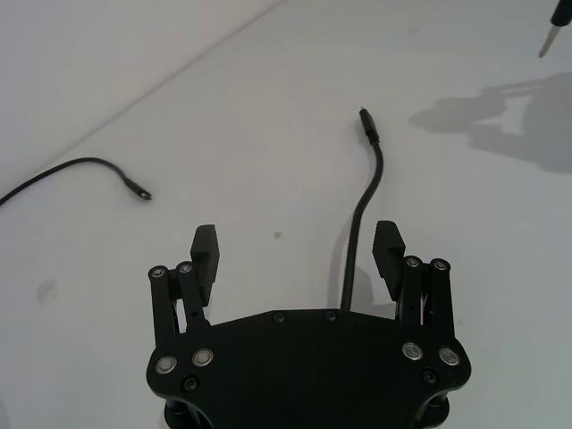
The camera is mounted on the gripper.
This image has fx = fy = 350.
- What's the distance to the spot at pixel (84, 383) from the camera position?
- around 22.8 cm
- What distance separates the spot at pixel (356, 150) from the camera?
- around 32.0 cm
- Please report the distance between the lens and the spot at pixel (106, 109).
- around 44.3 cm
